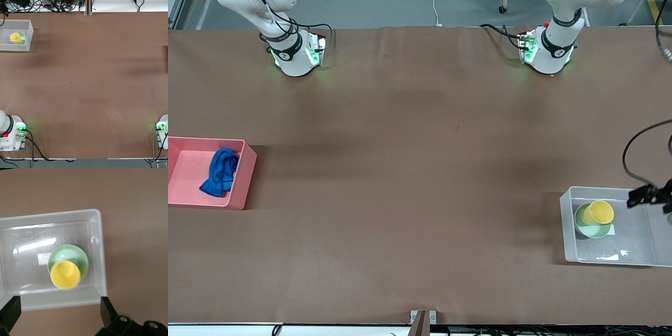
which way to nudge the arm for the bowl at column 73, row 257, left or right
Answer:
Right
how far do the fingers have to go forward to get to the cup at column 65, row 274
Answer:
20.1 cm
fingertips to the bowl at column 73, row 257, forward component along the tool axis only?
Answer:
25.7 cm
